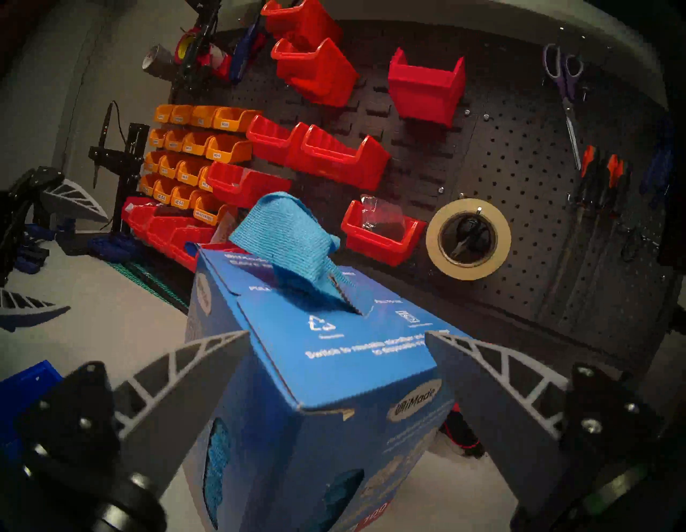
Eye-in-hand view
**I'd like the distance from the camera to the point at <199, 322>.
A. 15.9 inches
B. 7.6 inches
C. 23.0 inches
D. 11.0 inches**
B.

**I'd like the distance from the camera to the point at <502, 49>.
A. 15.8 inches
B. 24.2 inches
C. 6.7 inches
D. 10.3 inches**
A.

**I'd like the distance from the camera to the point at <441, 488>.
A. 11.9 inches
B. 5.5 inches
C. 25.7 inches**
A.

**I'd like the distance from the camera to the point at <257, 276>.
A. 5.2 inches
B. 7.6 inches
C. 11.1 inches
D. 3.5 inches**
B.

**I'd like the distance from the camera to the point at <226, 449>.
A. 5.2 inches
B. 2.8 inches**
A.

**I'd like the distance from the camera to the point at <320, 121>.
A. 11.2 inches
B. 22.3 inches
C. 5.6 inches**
B.

